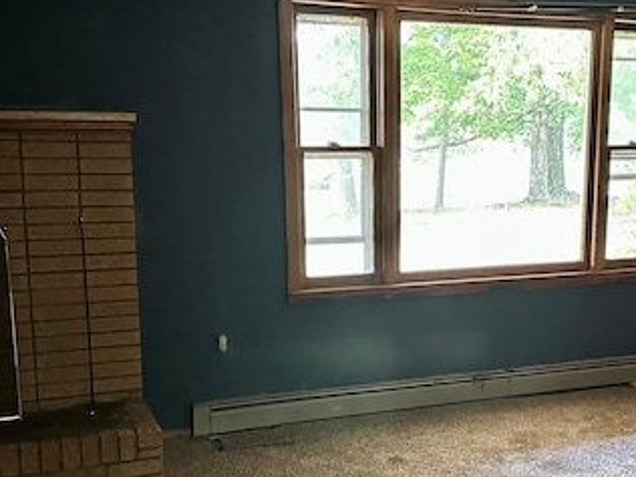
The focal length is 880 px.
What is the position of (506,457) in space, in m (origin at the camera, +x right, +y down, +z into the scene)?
(0.80, 0.94, 3.65)

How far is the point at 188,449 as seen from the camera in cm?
389

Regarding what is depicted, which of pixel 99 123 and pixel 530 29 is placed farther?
pixel 530 29

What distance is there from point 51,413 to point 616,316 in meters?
3.05

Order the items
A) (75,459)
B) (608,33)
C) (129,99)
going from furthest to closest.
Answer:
(608,33), (129,99), (75,459)

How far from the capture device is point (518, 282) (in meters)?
4.61

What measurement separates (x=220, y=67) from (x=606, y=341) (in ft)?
8.42

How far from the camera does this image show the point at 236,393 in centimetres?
417

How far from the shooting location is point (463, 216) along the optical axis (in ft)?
15.0

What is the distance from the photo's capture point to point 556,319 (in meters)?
4.71

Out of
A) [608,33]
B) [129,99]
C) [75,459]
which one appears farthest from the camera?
[608,33]

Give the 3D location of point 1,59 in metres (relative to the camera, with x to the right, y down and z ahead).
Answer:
(-1.28, -0.72, 3.77)

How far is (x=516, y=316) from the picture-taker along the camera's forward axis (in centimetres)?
464

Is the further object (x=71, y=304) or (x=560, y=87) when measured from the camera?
(x=560, y=87)

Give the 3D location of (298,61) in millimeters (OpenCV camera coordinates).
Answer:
(-82, -819, 4209)

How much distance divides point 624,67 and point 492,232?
46.6 inches

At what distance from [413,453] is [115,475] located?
49.7 inches

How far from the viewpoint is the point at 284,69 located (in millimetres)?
4119

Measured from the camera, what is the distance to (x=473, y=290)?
4.53 metres

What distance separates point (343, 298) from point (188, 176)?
3.11ft

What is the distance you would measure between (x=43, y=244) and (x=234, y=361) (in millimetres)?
1069

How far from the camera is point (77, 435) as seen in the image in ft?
10.5
